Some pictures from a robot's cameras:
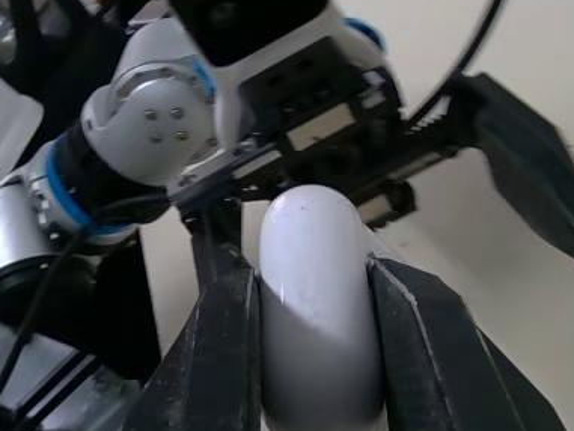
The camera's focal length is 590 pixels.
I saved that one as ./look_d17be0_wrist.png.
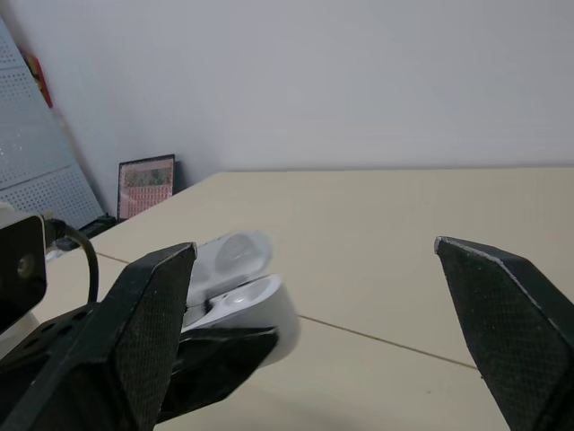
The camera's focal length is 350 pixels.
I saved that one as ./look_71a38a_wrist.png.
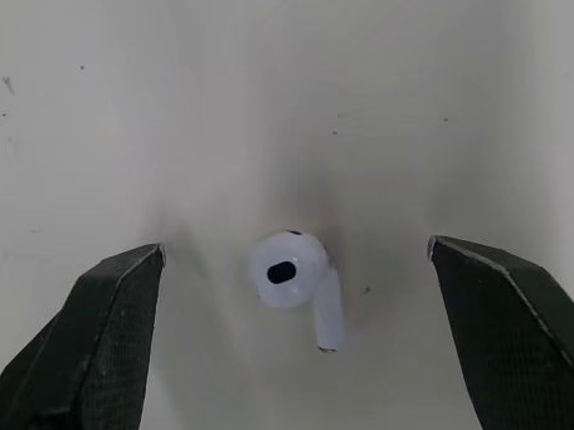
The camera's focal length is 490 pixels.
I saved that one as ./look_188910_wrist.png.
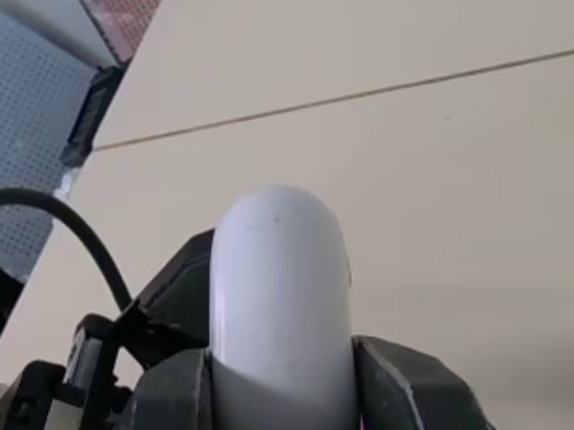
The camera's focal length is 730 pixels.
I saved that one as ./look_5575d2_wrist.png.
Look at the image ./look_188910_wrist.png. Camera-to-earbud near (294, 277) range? That's 105 mm.
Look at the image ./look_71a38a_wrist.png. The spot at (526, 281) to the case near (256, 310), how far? The distance is about 78 mm.
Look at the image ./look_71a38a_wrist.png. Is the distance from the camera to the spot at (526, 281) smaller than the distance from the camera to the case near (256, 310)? yep
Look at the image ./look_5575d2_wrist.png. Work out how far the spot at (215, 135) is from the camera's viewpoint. The depth is 554 mm.
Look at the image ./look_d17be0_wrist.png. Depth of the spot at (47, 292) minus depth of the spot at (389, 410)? by 230 mm
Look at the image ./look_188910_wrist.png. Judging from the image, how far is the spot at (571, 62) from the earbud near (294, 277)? Just about 70 mm.
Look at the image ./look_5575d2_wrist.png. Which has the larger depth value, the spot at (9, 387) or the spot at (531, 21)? The spot at (531, 21) is more distant.
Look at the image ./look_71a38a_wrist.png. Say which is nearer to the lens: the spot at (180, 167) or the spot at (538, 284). the spot at (538, 284)
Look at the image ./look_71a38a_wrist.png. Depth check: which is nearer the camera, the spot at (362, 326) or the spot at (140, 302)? Should be the spot at (140, 302).
